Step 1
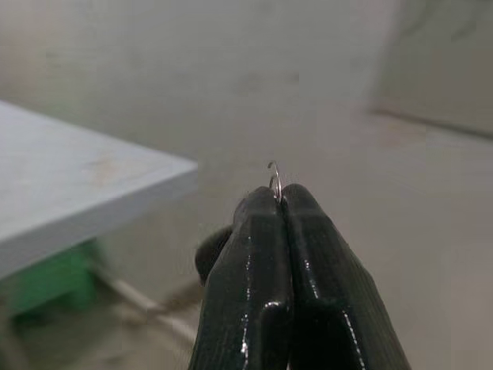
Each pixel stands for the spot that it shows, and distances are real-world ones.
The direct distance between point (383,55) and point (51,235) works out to 502 mm.
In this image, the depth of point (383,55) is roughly 482 mm.
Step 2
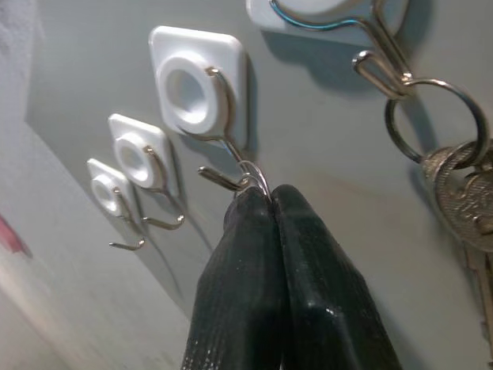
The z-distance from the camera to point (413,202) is 96 mm.
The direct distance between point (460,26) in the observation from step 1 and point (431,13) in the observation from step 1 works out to 41 mm.
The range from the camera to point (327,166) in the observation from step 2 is 107 mm.
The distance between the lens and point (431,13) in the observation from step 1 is 432 mm.
